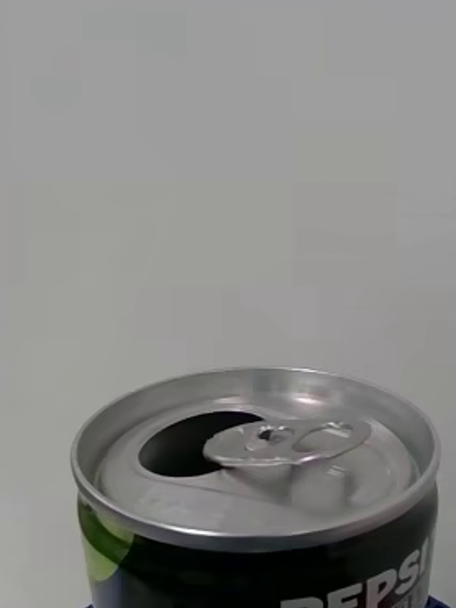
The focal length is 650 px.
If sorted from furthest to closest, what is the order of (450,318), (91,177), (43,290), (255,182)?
(43,290) > (91,177) > (255,182) > (450,318)

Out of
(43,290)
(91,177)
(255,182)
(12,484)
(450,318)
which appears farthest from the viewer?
(12,484)

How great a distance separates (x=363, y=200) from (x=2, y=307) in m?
0.249

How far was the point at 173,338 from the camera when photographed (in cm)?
27.5

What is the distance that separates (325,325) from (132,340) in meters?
0.111

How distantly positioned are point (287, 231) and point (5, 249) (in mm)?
196

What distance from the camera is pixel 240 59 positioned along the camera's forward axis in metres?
0.222

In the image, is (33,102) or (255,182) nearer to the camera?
(255,182)

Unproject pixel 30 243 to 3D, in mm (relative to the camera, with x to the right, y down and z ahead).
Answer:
(-100, -30, 340)

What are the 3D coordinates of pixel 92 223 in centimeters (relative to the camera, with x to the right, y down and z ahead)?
(-6.0, -3.5, 29.8)

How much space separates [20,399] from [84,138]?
0.173 metres

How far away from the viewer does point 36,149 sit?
318mm

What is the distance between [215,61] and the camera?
230mm

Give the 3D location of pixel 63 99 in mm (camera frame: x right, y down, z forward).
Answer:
(-71, -87, 295)

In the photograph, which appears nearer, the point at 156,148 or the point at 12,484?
the point at 156,148

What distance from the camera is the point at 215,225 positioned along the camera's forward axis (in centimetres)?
24.4

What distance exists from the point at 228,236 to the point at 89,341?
114 millimetres

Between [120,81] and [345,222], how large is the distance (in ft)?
0.381

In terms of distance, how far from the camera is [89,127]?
0.286 meters

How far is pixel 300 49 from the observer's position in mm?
206

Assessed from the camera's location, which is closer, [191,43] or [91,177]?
[191,43]

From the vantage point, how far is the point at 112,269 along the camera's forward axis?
0.969 ft

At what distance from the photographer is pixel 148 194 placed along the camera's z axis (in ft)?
0.879
